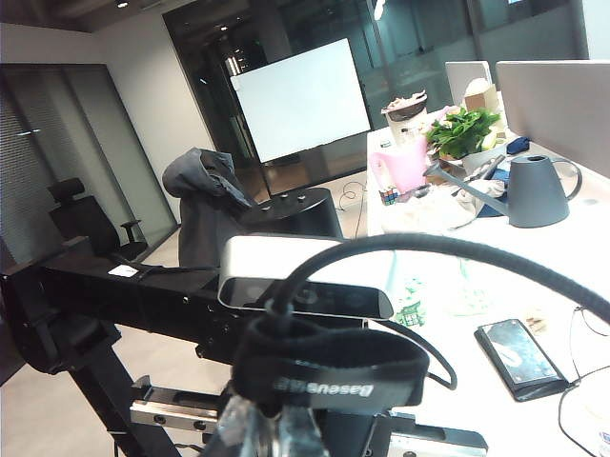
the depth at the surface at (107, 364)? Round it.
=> 0.5 m.
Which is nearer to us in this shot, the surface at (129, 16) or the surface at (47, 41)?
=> The surface at (47, 41).
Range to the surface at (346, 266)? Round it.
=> 0.2 m.
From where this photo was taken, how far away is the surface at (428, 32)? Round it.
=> 5.0 m.
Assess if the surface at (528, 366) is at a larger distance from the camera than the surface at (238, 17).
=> No.
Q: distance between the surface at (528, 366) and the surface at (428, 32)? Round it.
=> 5.1 m.
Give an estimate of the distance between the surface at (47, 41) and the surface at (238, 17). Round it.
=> 2.1 m.
